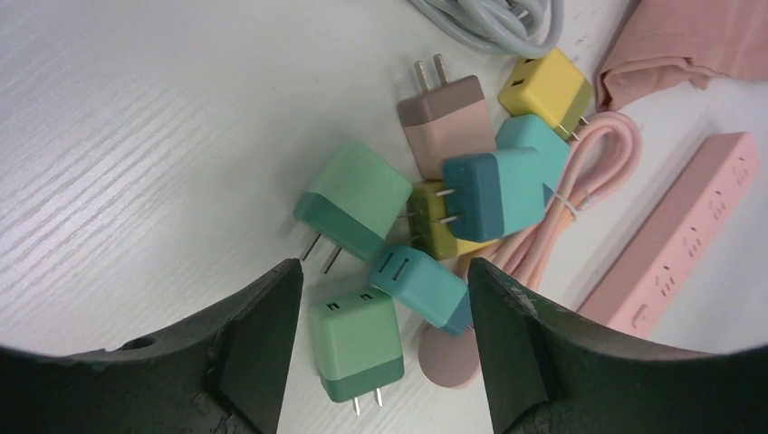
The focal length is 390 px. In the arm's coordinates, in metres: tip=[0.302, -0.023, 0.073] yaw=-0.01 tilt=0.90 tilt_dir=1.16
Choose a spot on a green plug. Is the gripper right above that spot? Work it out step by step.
Green plug: pixel (353, 320)
Spot straight below the gripper: (352, 254)
Gap right in the picture ≈ 0.000 m
Gap up in the picture ≈ -0.032 m
Picture right, in the arm's axes = (cos(yaw), sin(yaw)) = (cos(-0.01), sin(-0.01)) = (1.000, -0.010)
Picture up, in the arm's axes = (-sin(yaw), cos(yaw)) = (0.010, 1.000)
Move = gap right * picture right + gap up * picture up = 0.000 * (1.000, -0.010) + (-0.032) * (0.010, 1.000) = (0.000, -0.032) m
Target = tip + move = (0.302, -0.023) + (0.000, -0.032) = (0.302, -0.055) m
Length of the move = sqrt(0.000^2 + (-0.032)^2) = 0.032 m
Lined up (within 0.02 m)? 0.032 >= 0.02, so no
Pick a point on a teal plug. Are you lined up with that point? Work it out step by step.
Teal plug: pixel (350, 205)
Spot straight below the gripper: (352, 254)
Gap right in the picture ≈ -0.001 m
Gap up in the picture ≈ 0.022 m
Picture right, in the arm's axes = (cos(yaw), sin(yaw)) = (cos(-0.01), sin(-0.01)) = (1.000, -0.010)
Picture up, in the arm's axes = (-sin(yaw), cos(yaw)) = (0.010, 1.000)
Move = gap right * picture right + gap up * picture up = -0.001 * (1.000, -0.010) + 0.022 * (0.010, 1.000) = (-0.001, 0.022) m
Target = tip + move = (0.302, -0.023) + (-0.001, 0.022) = (0.301, -0.001) m
Length of the move = sqrt((-0.001)^2 + 0.022^2) = 0.022 m
Lined up (within 0.02 m)? 0.022 >= 0.02, so no
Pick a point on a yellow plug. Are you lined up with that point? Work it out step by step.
Yellow plug: pixel (548, 90)
Spot straight below the gripper: (352, 254)
Gap right in the picture ≈ 0.119 m
Gap up in the picture ≈ 0.086 m
Picture right, in the arm's axes = (cos(yaw), sin(yaw)) = (cos(-0.01), sin(-0.01)) = (1.000, -0.010)
Picture up, in the arm's axes = (-sin(yaw), cos(yaw)) = (0.010, 1.000)
Move = gap right * picture right + gap up * picture up = 0.119 * (1.000, -0.010) + 0.086 * (0.010, 1.000) = (0.120, 0.085) m
Target = tip + move = (0.302, -0.023) + (0.120, 0.085) = (0.422, 0.062) m
Length of the move = sqrt(0.120^2 + 0.085^2) = 0.147 m
Lined up (within 0.02 m)? 0.147 >= 0.02, so no
